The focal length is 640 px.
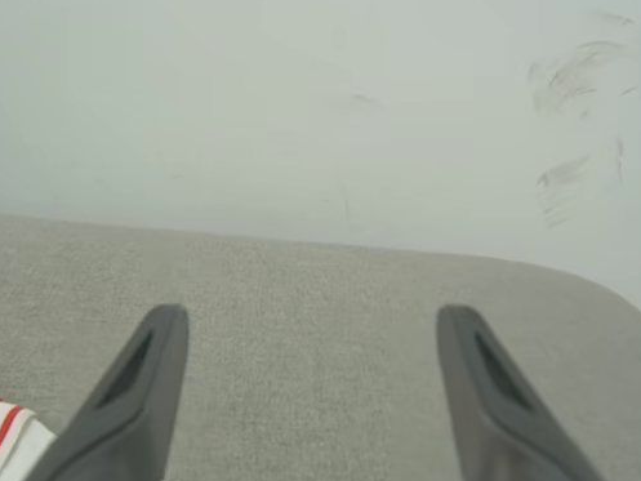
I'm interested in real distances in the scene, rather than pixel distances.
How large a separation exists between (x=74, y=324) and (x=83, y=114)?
0.993ft

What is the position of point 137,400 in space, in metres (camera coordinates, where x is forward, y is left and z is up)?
(0.085, 0.025, -0.022)

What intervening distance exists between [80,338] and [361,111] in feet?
1.175

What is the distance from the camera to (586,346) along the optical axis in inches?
15.29

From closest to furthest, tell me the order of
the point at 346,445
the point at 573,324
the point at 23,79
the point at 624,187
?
the point at 346,445 < the point at 573,324 < the point at 23,79 < the point at 624,187

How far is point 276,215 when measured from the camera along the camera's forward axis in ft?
2.031

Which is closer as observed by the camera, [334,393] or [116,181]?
[334,393]

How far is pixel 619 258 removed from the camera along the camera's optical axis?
67.4cm

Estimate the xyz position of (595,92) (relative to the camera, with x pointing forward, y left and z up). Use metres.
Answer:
(0.590, -0.252, 0.135)

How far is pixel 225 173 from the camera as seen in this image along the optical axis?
0.595 meters

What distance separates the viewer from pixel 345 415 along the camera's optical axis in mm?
287

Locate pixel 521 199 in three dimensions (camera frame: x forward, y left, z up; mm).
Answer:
(632, -200, 40)

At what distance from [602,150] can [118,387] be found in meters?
0.617

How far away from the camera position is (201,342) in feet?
1.036

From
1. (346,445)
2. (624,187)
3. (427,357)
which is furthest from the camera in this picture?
(624,187)

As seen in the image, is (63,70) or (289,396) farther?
(63,70)

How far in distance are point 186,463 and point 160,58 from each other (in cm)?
39.5

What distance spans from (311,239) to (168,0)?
9.86 inches

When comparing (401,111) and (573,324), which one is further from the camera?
(401,111)

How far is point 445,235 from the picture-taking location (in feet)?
2.112

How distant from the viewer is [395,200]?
0.623m

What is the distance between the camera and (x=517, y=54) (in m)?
0.569

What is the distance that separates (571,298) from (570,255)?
23.4 centimetres
